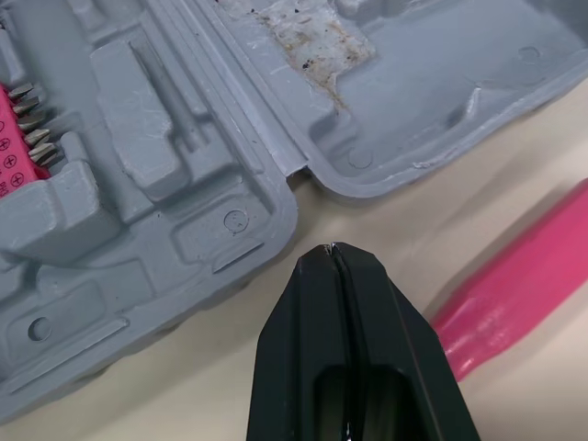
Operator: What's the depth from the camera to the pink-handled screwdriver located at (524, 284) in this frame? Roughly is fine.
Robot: Looks like 0.11 m.
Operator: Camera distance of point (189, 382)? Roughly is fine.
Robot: It's about 0.12 m away.
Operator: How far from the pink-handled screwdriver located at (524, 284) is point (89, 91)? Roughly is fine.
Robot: Best guess: 0.17 m.
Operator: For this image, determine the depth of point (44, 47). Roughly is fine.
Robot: Its depth is about 0.15 m.
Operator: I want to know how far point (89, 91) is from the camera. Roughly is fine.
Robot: Estimated at 0.14 m.
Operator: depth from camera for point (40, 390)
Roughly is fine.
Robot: It's roughly 0.10 m from the lens.
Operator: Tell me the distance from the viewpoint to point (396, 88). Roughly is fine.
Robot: Approximately 0.14 m.
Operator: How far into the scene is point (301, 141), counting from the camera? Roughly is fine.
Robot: It's about 0.12 m away.
